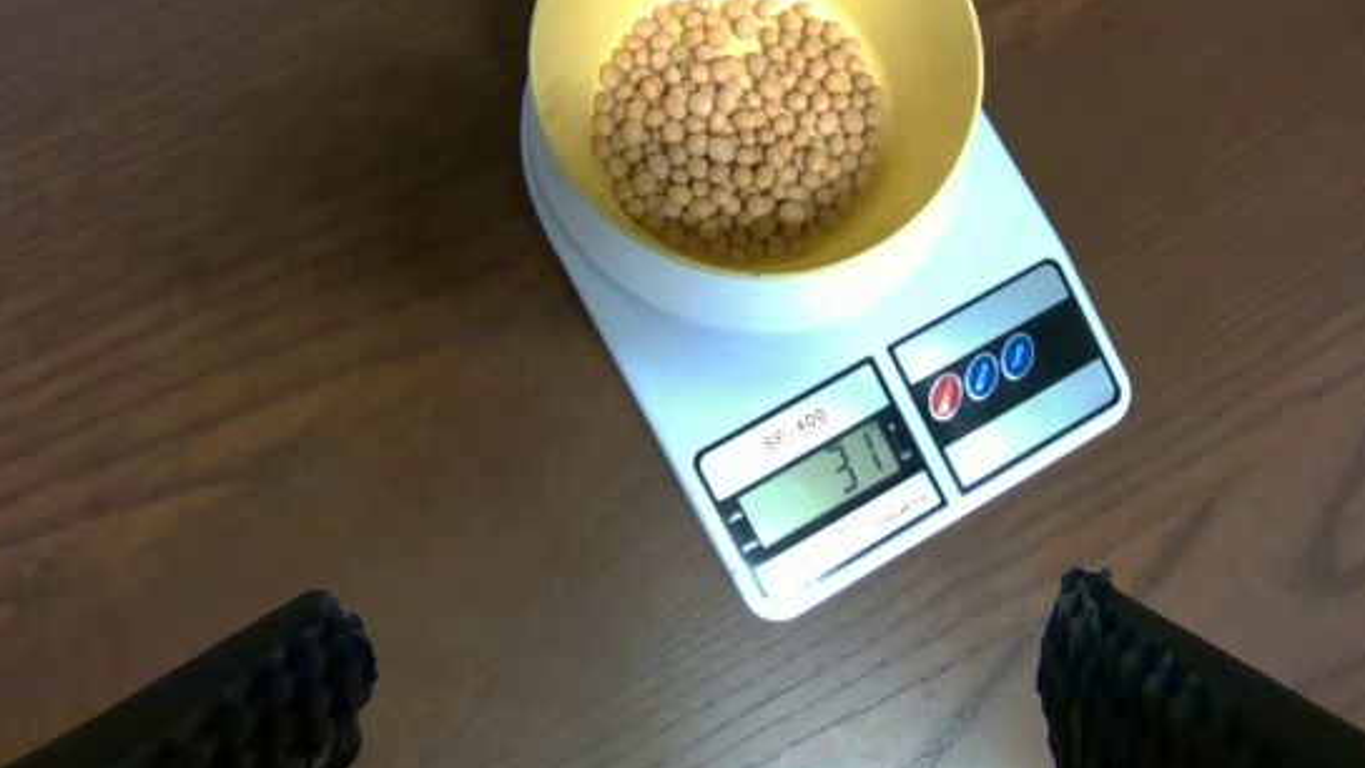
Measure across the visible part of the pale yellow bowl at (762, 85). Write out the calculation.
Real size: about 11.8 cm
Opposite edges: (533, 85), (982, 85)
Size in the image = 982 - 533 = 449 px
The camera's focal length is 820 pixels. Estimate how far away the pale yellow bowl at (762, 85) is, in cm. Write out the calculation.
Distance = focal length * real size / size in the image = 820 * 11.8 / 449 = 21.6 cm
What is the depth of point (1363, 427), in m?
0.300
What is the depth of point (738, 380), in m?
0.260
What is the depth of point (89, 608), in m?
0.255
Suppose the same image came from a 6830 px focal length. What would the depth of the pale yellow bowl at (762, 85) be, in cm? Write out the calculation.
Distance = focal length * real size / size in the image = 6830 * 11.8 / 449 = 179.5 cm
